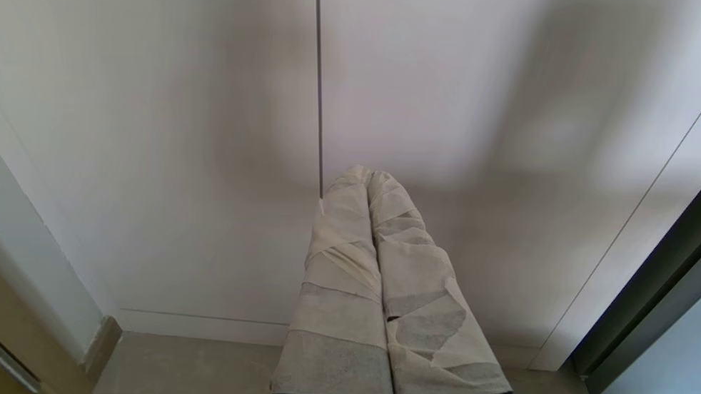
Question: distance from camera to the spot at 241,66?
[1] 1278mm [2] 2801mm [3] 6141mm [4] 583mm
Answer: [4]

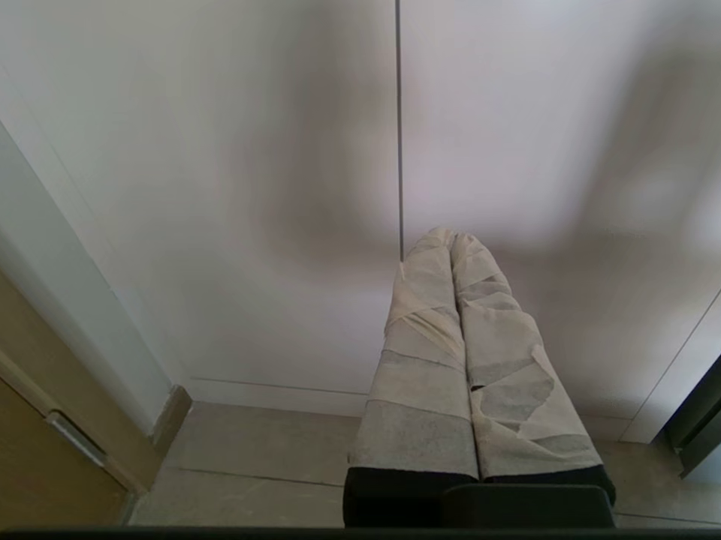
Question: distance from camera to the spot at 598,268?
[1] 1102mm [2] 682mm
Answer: [2]

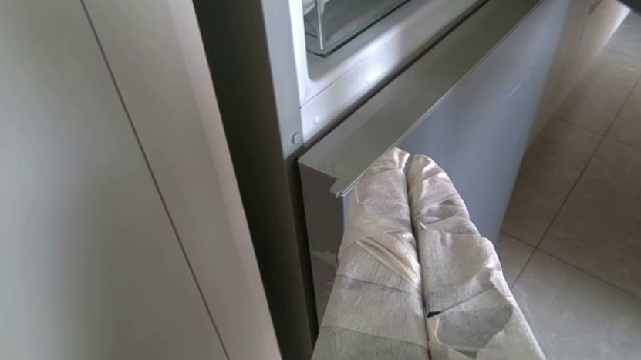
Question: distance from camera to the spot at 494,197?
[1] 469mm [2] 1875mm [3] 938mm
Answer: [3]

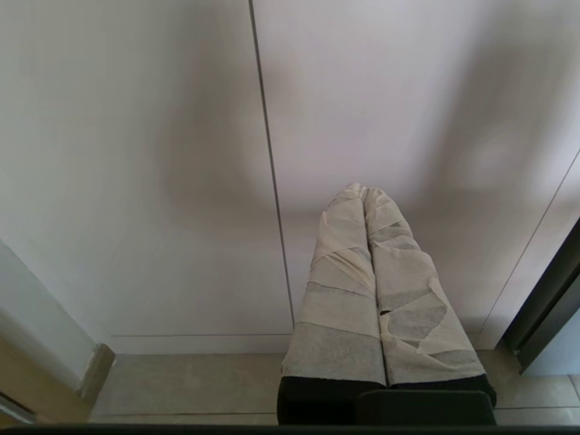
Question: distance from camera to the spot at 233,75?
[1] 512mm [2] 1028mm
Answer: [1]

